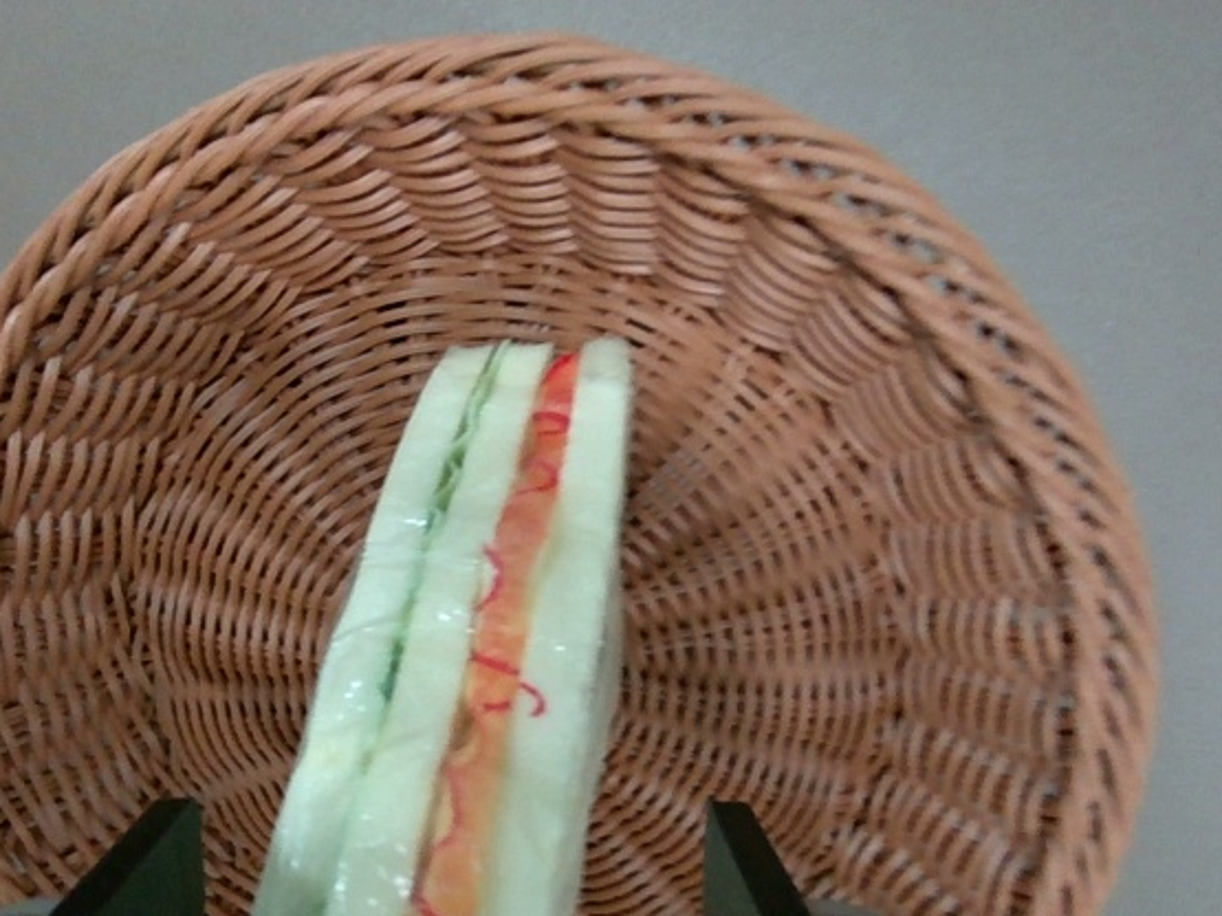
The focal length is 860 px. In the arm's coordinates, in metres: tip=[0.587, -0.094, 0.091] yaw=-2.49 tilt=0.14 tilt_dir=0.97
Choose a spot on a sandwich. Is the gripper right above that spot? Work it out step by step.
Sandwich: at (474, 727)
Spot straight below the gripper: (460, 813)
Error right in the image ≈ 0.005 m
Error up in the image ≈ 0.021 m
Image right, in the arm's axes = (cos(yaw), sin(yaw)) = (cos(-2.49), sin(-2.49)) = (-0.795, -0.606)
Image up, in the arm's axes = (-sin(yaw), cos(yaw)) = (0.606, -0.795)
Move = error right × image right + error up × image up = 0.005 × (-0.795, -0.606) + 0.021 × (0.606, -0.795) = (0.009, -0.020) m
New position = tip + move = (0.587, -0.094) + (0.009, -0.020) = (0.596, -0.114) m
Distance to move = √(0.009² + (-0.020)²) = 0.022 m
Lined up (within 0.02 m)? 0.022 ≥ 0.02, so no
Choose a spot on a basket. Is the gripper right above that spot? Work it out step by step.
Basket: at (144, 507)
Spot straight below the gripper: (460, 813)
Error right in the image ≈ -0.107 m
Error up in the image ≈ 0.044 m
Image right, in the arm's axes = (cos(yaw), sin(yaw)) = (cos(-2.49), sin(-2.49)) = (-0.795, -0.606)
Image up, in the arm's axes = (-sin(yaw), cos(yaw)) = (0.606, -0.795)
Move = error right × image right + error up × image up = -0.107 × (-0.795, -0.606) + 0.044 × (0.606, -0.795) = (0.112, 0.030) m
New position = tip + move = (0.587, -0.094) + (0.112, 0.030) = (0.699, -0.064) m
Distance to move = √(0.112² + 0.030²) = 0.116 m
Lined up (within 0.02 m)? 0.116 ≥ 0.02, so no
